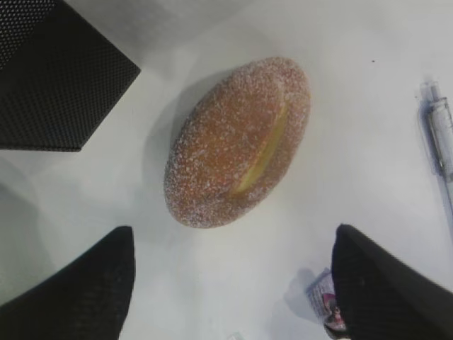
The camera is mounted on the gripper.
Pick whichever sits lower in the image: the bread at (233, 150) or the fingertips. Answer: In the image, the fingertips appear lower than the bread at (233, 150).
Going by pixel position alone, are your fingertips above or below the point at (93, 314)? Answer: The fingertips appear above the point at (93, 314) in the camera image.
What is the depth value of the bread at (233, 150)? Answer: 17 centimeters, roughly.
